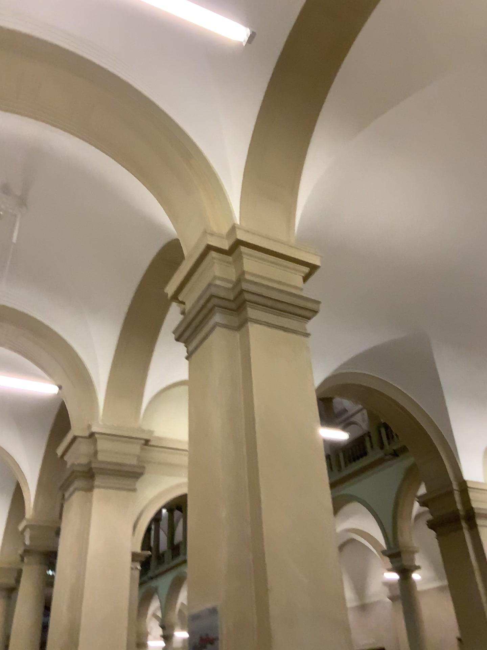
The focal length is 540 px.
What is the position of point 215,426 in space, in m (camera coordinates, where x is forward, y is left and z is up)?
(3.59, 0.19, -0.68)

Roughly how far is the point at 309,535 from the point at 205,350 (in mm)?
1491

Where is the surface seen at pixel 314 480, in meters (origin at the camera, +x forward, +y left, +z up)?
(3.46, -0.45, -1.00)

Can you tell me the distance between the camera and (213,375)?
12.6 feet

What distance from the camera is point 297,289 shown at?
14.4ft

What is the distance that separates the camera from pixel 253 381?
374cm

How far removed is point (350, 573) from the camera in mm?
3318

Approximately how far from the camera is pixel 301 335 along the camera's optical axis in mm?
4160

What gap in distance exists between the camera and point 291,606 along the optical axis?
9.93 ft

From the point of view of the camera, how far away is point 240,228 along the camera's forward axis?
15.2 feet

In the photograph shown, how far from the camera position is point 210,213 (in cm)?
479

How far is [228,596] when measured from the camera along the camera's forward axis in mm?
3049

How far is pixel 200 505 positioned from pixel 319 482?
0.77m

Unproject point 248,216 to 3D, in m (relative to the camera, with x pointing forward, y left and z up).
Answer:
(4.69, -0.04, 0.93)
